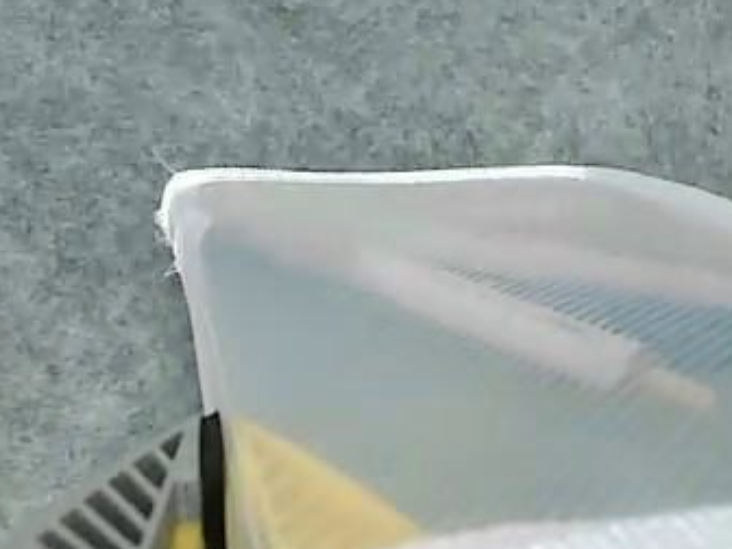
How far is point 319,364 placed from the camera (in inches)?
7.11

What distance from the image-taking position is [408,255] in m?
0.194

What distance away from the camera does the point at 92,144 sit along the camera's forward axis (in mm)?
267

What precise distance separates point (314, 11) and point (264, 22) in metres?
0.015

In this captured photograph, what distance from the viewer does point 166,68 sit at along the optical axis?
27.3 cm

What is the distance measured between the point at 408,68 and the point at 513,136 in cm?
3.7

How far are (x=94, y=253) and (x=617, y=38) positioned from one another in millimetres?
166

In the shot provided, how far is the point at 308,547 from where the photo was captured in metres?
0.079

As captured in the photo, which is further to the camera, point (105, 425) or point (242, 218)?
point (105, 425)

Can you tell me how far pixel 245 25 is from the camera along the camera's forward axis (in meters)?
0.278

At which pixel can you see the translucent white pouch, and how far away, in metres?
(510, 347), 0.190 metres

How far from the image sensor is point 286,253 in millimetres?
189

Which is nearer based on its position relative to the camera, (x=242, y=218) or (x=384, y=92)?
(x=242, y=218)

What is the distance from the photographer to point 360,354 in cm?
18.3

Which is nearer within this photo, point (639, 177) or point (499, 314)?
point (499, 314)

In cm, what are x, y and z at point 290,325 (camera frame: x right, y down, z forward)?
(-1.4, 0.9, 18.3)

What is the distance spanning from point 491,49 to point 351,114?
4.6cm

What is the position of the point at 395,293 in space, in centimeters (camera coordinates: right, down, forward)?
(0.6, 0.4, 19.0)
